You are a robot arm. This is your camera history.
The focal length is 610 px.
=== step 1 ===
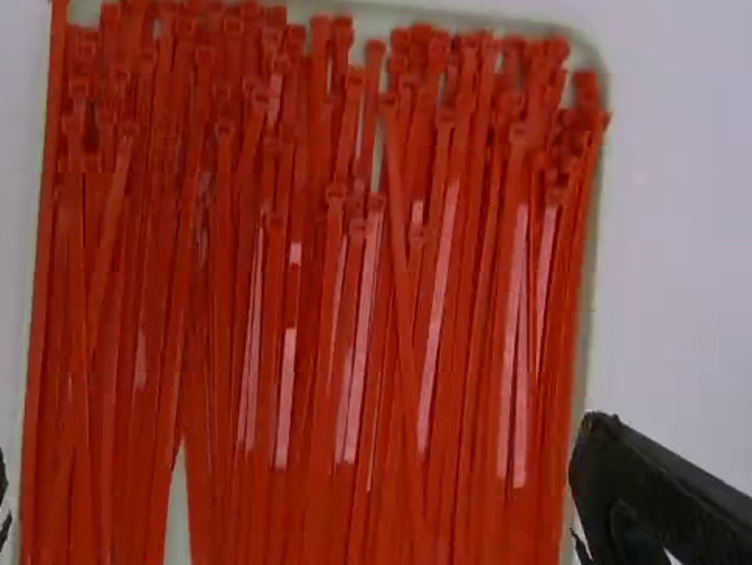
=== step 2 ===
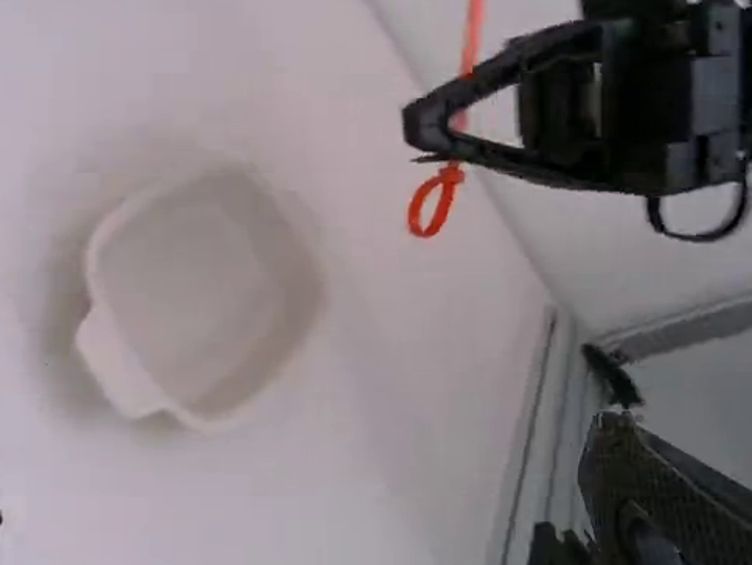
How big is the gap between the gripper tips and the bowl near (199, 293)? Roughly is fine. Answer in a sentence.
The distance from the fingertips to the bowl near (199, 293) is 13 inches.
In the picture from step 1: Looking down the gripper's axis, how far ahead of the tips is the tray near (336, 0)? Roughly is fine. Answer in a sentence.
Only counting the approach direction, the tray near (336, 0) is forward of the fingertip plane by 9 inches.
